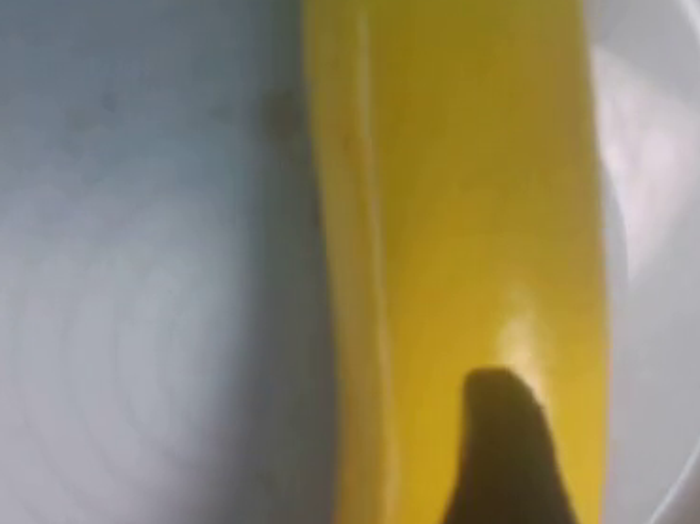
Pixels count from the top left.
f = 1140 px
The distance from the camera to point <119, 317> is 0.17 m.
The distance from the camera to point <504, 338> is 0.15 m.
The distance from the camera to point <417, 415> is 0.15 m.
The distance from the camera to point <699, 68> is 0.17 m.
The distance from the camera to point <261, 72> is 0.16 m.
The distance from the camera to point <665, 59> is 0.17 m.
